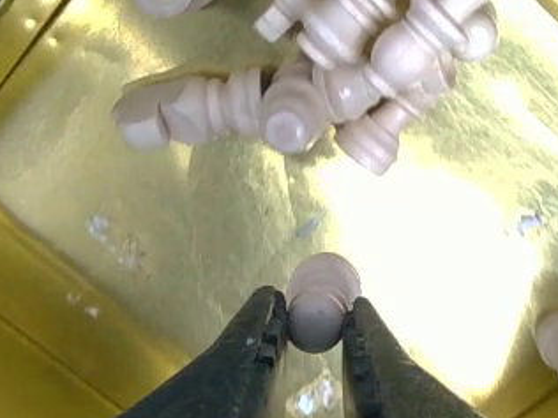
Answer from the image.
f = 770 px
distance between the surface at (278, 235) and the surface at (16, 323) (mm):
82
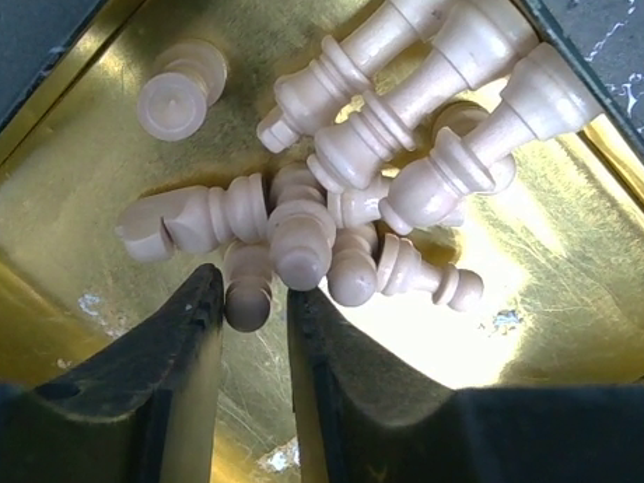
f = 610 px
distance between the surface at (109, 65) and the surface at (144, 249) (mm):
45
